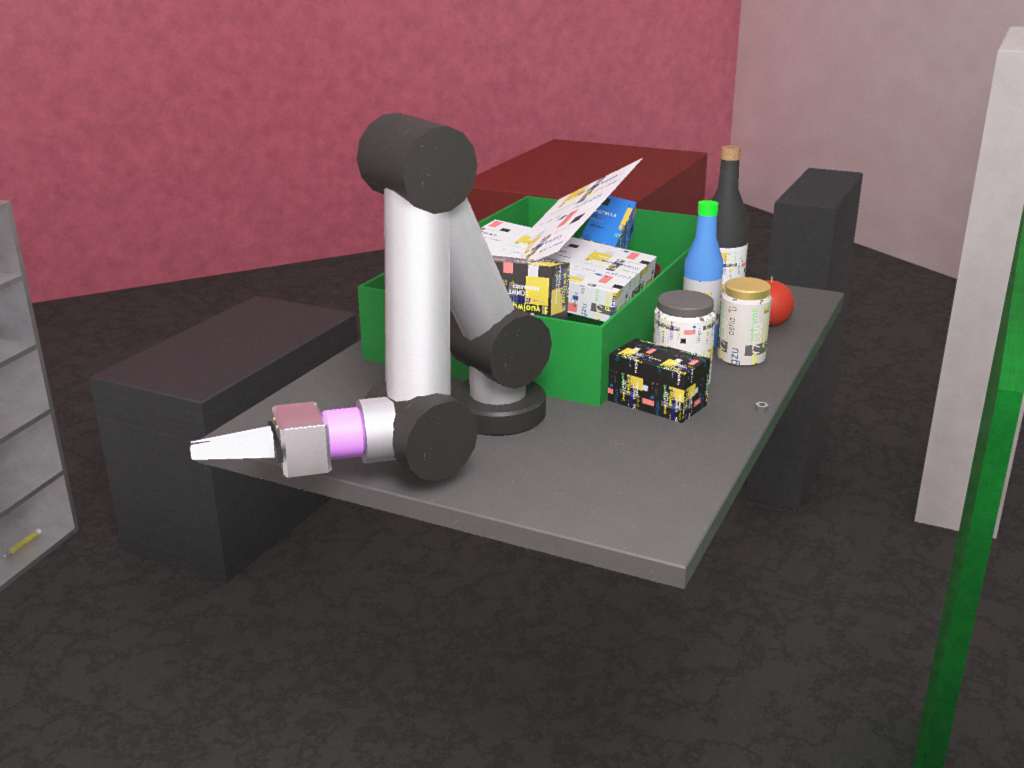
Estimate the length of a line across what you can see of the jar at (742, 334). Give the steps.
Actual size ~ 13.6 cm
Edge pixels: (740, 366), (748, 277)
Apparent size = sqrt((748 - 740)**2 + (366 - 277)**2) = 89 px
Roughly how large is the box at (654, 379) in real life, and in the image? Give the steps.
Actual size ~ 14.0 cm
Edge pixels: (609, 367), (707, 393)
Apparent size = sqrt((707 - 609)**2 + (393 - 367)**2) = 101 px
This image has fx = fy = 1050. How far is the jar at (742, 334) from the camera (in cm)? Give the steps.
Depth = focal length * actual size / apparent size = 1050 * 13.6 / 89 = 160.4 cm
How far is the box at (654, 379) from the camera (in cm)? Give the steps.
Depth = focal length * actual size / apparent size = 1050 * 14.0 / 101 = 145.5 cm
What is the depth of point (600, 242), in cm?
183.4
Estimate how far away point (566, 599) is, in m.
2.587
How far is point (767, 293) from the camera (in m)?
1.575
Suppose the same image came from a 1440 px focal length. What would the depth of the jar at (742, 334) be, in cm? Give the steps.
Depth = focal length * actual size / apparent size = 1440 * 13.6 / 89 = 220.0 cm
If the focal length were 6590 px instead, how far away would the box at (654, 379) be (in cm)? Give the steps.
Depth = focal length * actual size / apparent size = 6590 * 14.0 / 101 = 913.5 cm
